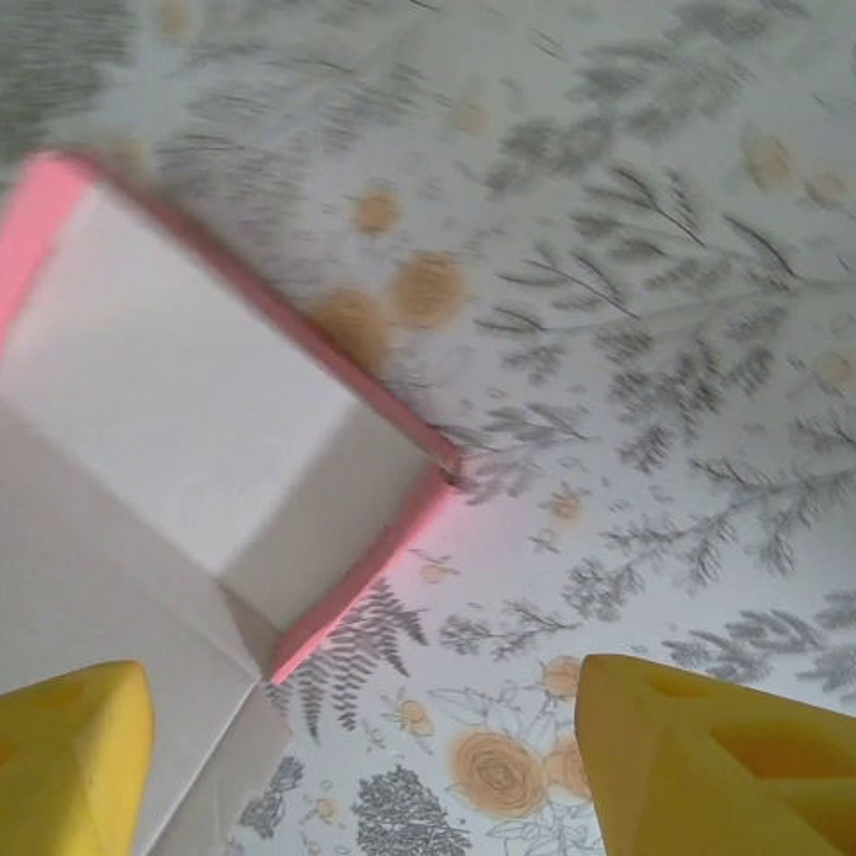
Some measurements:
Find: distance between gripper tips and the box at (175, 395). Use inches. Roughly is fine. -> ~9 inches
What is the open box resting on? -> The open box is resting on a surface with a floral and leaf pattern.
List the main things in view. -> open pink and white box, floral-patterned surface, two yellow gripper fingers
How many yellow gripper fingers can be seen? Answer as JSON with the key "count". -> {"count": 2}
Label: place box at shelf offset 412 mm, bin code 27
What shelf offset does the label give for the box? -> 412 mm
